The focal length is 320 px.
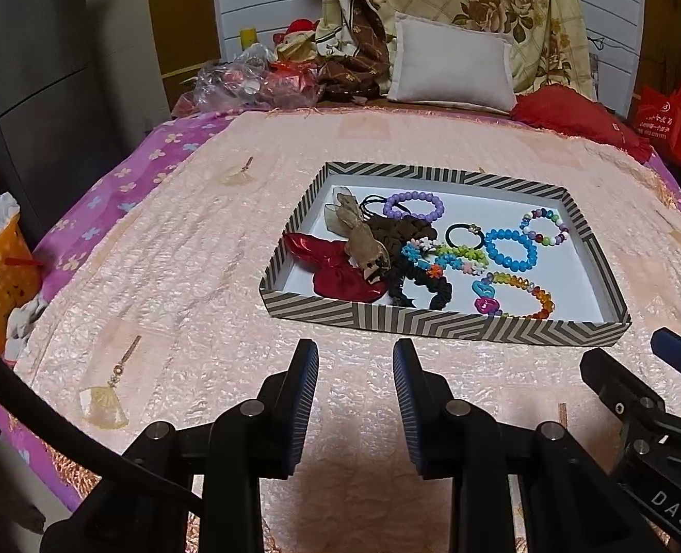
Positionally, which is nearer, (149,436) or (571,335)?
(149,436)

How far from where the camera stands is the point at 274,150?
53.7cm

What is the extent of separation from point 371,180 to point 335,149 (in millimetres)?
153

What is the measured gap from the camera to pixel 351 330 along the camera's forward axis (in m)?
0.26

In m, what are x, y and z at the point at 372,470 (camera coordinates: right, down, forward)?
(0.020, 0.129, 0.182)

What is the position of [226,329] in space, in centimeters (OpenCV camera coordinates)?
(-10.3, 4.8, 27.1)

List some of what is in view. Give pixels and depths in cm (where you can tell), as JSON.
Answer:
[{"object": "striped shallow tray", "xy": [439, 326], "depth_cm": 23.3}, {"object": "red bag", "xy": [671, 122]}, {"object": "red scrunchie", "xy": [336, 272], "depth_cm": 26.9}, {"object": "red cushion", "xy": [573, 119], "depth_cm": 56.1}, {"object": "tan bow", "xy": [357, 230], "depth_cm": 29.5}, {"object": "grey fridge", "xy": [37, 76]}]

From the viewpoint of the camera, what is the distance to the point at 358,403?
0.714 feet

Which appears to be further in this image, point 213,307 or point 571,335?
point 213,307

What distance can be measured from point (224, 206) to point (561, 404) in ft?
1.48

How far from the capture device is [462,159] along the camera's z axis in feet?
1.55

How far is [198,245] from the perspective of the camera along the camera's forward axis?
14.16 inches

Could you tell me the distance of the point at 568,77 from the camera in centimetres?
72.0

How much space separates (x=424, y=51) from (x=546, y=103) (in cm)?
41.9

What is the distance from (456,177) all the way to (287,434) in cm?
37.6

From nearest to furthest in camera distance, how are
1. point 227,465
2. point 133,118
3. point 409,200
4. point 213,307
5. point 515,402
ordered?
point 227,465 → point 515,402 → point 213,307 → point 409,200 → point 133,118

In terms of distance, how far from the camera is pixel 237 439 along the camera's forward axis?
0.07 m

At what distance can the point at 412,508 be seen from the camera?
159 mm
